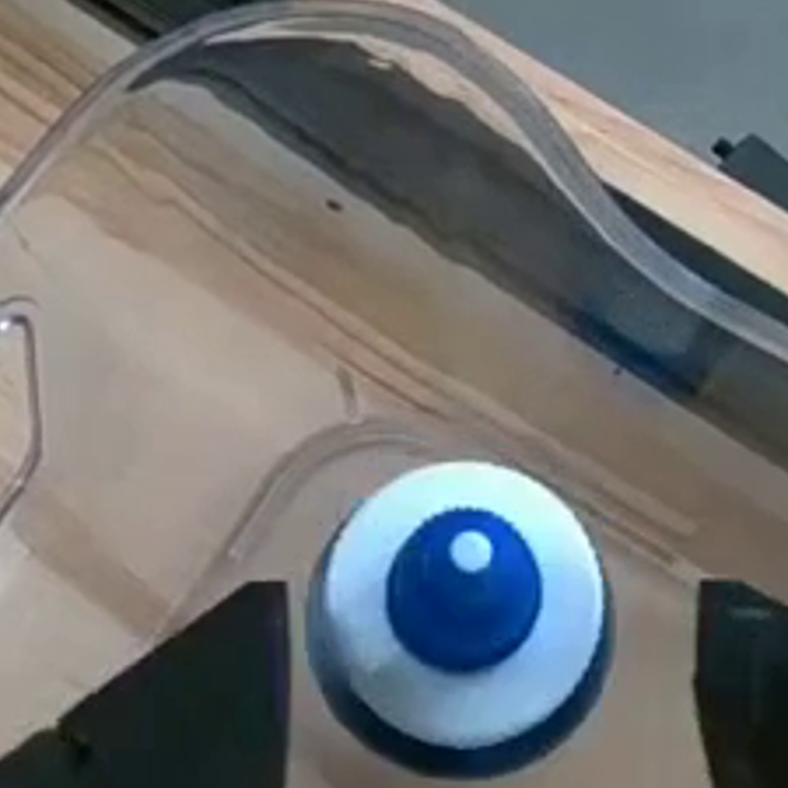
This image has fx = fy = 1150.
Estimate how far from the lens the blue-tipped bottle is. (Unit: m)
about 0.101 m
Determine the physical width of the blue-tipped bottle. (Unit: m)
about 0.028 m
